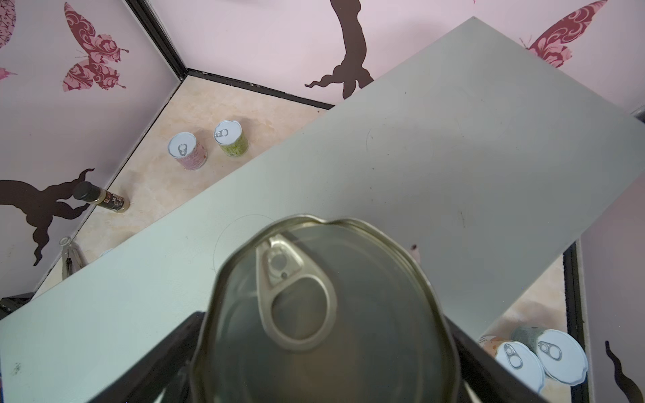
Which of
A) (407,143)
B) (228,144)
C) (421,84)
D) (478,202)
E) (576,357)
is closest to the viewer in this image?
(478,202)

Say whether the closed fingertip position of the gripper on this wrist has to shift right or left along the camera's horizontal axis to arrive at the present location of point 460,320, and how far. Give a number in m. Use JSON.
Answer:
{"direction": "right", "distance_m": 0.103}

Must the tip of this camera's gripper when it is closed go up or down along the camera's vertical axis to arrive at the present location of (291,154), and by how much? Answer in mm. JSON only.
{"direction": "up", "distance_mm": 83}

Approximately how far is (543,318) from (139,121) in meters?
1.14

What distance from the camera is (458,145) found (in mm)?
206

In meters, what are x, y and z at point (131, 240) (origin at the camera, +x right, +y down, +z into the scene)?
(-0.155, 0.039, 0.193)

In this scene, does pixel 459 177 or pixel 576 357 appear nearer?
pixel 459 177

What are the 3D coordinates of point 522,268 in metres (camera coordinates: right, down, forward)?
(0.154, 0.053, 0.166)

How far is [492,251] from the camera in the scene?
0.17m

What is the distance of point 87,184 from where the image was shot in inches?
19.76

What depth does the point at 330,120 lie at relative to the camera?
22.7cm

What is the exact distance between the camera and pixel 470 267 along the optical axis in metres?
0.17

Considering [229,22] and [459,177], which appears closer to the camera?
[459,177]

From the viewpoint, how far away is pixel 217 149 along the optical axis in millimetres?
643

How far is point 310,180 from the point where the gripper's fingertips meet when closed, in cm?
12.5

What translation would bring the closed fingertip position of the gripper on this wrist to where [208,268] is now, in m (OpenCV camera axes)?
(-0.083, 0.007, 0.086)

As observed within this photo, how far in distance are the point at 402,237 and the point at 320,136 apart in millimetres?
114

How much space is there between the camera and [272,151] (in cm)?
21.8

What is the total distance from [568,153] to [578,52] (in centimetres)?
40.7

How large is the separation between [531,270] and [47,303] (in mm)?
369

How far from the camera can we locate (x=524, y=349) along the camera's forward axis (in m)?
0.38

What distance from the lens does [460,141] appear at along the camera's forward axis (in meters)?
0.21

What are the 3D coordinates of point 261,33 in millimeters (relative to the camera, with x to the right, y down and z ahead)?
(-137, -388, 593)

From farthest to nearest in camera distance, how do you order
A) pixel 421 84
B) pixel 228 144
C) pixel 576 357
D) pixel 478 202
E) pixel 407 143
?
pixel 228 144 → pixel 576 357 → pixel 421 84 → pixel 407 143 → pixel 478 202

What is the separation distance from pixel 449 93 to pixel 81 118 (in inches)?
32.10

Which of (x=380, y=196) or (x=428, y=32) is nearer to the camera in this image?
(x=380, y=196)

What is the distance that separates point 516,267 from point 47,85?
860mm
